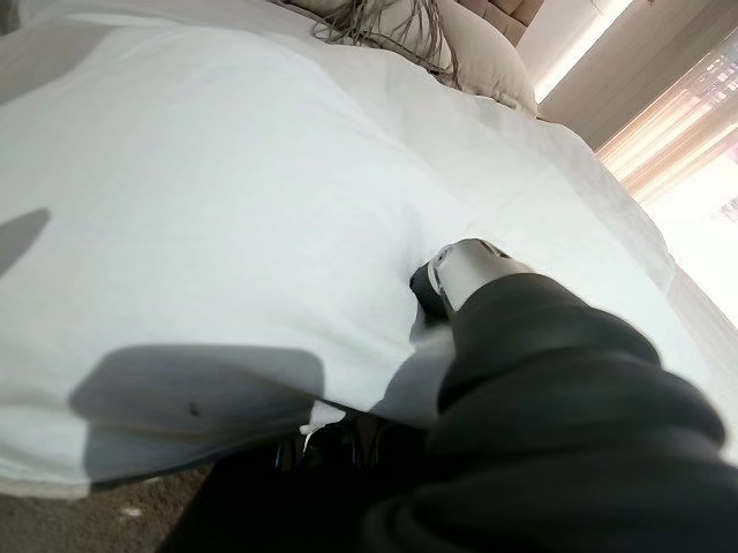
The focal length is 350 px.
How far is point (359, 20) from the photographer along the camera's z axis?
86.5 cm

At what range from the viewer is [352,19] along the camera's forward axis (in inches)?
34.01

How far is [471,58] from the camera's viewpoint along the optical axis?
115.1 centimetres

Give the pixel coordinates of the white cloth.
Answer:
(232, 196)

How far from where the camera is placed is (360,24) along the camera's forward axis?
87.0 centimetres

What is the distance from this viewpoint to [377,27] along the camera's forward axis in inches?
35.15
